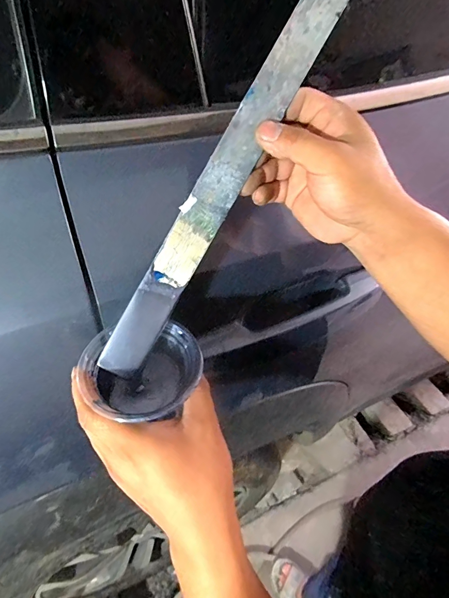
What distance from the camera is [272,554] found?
3.890 feet

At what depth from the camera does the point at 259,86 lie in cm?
26.4

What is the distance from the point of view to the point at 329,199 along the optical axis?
258mm

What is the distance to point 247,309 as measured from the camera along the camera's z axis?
36.1cm

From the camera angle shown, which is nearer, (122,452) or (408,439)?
(122,452)

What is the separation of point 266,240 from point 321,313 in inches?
3.71

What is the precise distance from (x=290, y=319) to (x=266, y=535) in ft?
3.79

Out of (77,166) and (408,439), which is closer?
(77,166)

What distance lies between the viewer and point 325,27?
27.0 centimetres

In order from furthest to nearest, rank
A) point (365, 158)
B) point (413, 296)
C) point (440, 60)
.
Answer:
point (440, 60) > point (413, 296) > point (365, 158)

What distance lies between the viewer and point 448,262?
0.29 meters

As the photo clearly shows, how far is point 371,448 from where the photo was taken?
1417 millimetres

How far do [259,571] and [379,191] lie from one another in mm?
1300

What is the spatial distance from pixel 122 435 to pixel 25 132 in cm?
23.7

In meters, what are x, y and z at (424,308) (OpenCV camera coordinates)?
(0.159, 0.007, 0.310)

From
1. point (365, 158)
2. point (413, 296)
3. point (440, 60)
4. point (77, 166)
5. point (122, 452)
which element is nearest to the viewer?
point (122, 452)

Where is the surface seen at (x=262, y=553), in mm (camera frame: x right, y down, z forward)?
(111, 828, 1185)

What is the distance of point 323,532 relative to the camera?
4.031 feet

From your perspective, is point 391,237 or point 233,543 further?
point 391,237

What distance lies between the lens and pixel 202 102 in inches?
12.32

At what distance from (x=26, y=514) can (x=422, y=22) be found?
177.1cm

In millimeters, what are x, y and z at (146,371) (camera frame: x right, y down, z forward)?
(-67, 60, 291)

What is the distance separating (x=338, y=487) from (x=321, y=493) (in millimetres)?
63
